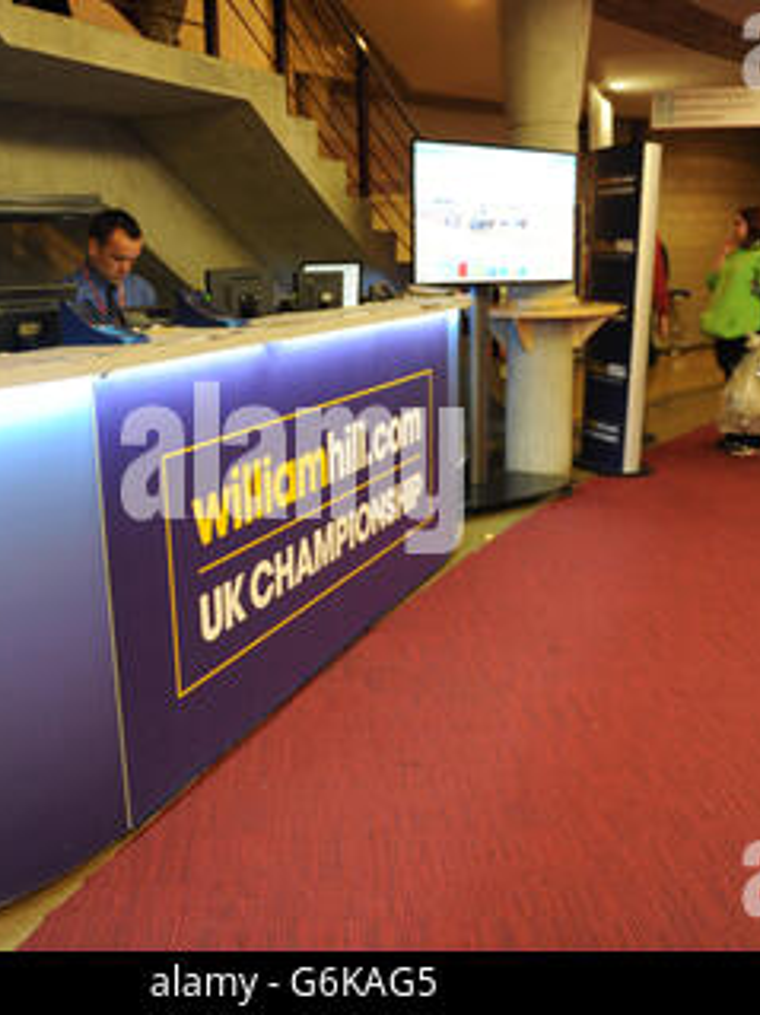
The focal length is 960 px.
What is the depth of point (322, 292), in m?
3.889
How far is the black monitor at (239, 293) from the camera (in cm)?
347.9
